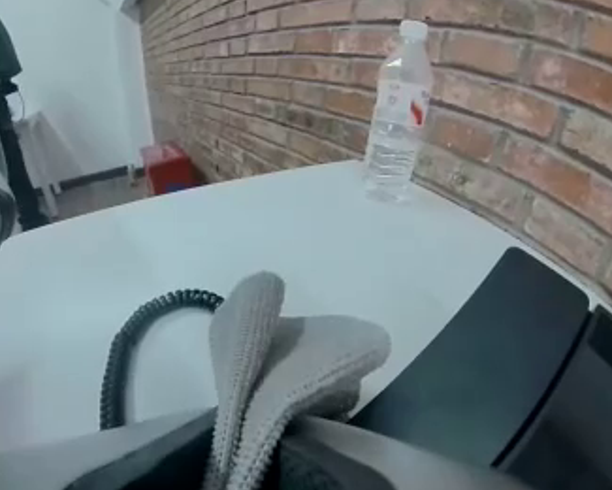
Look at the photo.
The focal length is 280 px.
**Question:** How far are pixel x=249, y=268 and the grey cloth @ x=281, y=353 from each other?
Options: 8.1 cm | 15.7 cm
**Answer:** 15.7 cm

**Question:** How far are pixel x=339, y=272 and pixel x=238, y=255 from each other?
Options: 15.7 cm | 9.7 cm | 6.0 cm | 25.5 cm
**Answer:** 9.7 cm

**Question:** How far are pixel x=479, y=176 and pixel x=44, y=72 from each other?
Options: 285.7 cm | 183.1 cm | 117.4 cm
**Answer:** 285.7 cm

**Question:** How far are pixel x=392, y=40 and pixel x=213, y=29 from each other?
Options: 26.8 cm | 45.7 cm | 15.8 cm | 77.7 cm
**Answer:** 77.7 cm

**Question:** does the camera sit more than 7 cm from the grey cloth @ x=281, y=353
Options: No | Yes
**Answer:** Yes

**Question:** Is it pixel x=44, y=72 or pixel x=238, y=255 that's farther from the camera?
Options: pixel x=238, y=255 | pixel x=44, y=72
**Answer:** pixel x=44, y=72

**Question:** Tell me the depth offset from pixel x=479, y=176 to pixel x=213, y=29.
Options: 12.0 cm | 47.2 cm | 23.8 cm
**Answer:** 47.2 cm

